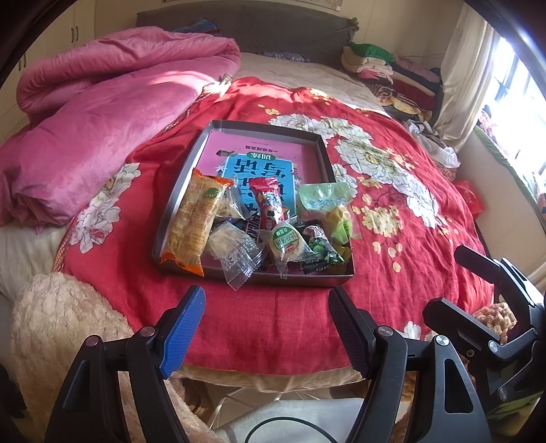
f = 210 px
the pale green pouch at (x=324, y=198)-the red stick pack at (x=270, y=203) closer to camera: The red stick pack.
the long orange biscuit pack at (x=196, y=222) z-depth: 7 inches.
the green pea bag at (x=320, y=247) camera range: 9 inches.
depth at the surface at (x=181, y=116): 16 inches.
range delta the surface at (x=389, y=84) minus the surface at (x=240, y=290): 38 inches.
the surface at (x=357, y=294) vs the surface at (x=334, y=302) nearer: The surface at (x=334, y=302).
the pale green pouch at (x=324, y=198) to the surface at (x=181, y=116) dist: 15 inches.
